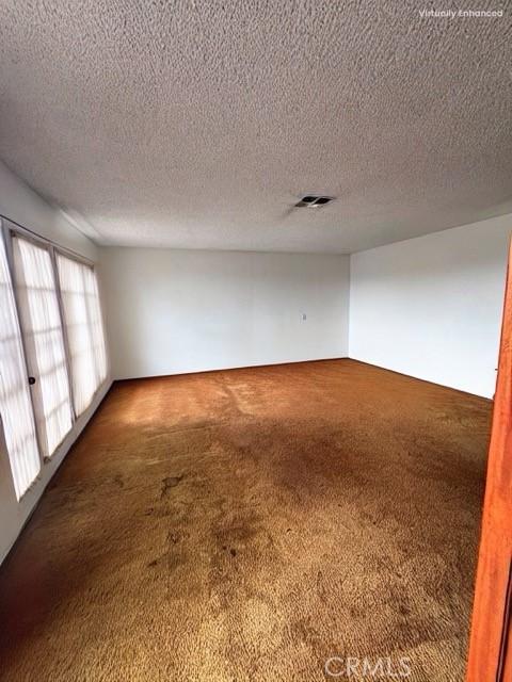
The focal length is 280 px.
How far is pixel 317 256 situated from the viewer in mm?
6098

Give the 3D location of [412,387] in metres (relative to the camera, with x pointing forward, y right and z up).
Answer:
(4.40, 2.46, -0.73)

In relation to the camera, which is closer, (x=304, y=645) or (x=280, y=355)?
(x=304, y=645)

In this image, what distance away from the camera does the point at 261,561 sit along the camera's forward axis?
5.04 feet

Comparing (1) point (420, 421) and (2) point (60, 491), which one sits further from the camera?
(1) point (420, 421)

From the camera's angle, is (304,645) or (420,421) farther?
(420,421)

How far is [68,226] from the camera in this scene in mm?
3227

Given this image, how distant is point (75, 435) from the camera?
2848mm

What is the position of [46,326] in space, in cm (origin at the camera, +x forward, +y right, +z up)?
(231, -173, 12)

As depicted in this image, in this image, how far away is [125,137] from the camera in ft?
5.23

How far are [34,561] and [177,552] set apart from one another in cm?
80

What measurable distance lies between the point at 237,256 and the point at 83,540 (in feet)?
15.8

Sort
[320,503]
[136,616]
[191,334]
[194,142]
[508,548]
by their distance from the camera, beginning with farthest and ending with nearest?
[191,334], [320,503], [194,142], [136,616], [508,548]

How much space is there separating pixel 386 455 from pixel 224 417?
1838 mm

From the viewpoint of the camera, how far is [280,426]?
3184 mm

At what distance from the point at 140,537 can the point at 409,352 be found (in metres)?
4.80

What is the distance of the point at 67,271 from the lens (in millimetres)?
2939

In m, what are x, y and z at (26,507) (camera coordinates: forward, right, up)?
(1.82, -1.50, -1.09)

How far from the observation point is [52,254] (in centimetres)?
253

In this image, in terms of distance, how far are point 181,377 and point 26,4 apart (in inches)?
187

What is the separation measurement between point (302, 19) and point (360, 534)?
7.97ft

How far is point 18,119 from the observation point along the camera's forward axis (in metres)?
1.41

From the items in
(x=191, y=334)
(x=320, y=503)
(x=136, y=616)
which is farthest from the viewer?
(x=191, y=334)
